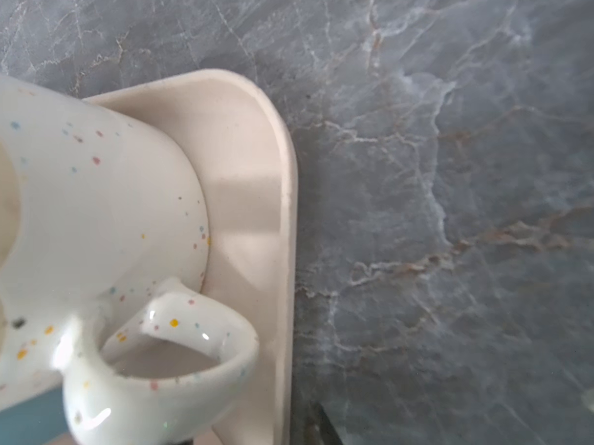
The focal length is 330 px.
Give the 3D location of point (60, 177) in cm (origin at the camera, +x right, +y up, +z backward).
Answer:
(-5.1, 0.9, -6.5)

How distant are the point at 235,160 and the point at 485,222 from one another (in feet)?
0.239

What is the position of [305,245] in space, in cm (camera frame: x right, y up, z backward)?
(0.2, -0.7, -10.4)

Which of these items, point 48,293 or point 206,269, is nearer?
point 48,293

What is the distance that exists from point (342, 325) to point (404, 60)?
0.071 m

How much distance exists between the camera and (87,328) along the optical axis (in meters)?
0.069

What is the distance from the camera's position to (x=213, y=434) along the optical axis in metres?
0.113

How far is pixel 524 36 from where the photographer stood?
0.284 feet

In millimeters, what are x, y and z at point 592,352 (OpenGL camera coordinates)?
(63, -27, -81)

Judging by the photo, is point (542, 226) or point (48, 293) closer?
point (48, 293)

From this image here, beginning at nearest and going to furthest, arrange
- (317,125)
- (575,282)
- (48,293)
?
(48,293)
(575,282)
(317,125)

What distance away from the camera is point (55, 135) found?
0.220 feet

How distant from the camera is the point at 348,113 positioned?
10.1 cm

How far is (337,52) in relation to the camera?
0.102 metres

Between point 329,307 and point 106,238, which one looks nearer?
point 106,238

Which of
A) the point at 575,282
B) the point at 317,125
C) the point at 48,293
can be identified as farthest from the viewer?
the point at 317,125

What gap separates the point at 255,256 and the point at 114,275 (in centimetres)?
4.6

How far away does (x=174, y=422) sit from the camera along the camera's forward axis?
2.53 inches

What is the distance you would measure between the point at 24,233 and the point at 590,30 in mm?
124

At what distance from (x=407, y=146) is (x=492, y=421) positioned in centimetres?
6.7

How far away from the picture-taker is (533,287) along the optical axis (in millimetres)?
85

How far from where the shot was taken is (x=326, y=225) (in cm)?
10.2

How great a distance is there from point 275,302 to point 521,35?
0.089m
